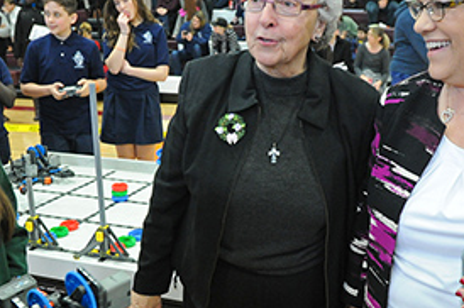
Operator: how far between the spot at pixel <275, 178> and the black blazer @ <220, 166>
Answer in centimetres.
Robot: ~9.7 centimetres
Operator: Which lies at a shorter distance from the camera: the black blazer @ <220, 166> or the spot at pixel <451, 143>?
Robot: the spot at pixel <451, 143>
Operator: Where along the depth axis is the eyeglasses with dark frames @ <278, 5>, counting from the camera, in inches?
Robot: ~48.3 inches
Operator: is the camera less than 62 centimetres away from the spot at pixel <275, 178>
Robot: no
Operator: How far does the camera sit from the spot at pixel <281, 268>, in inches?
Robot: ~49.7 inches
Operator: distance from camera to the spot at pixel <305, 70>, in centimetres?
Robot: ~130.3 centimetres
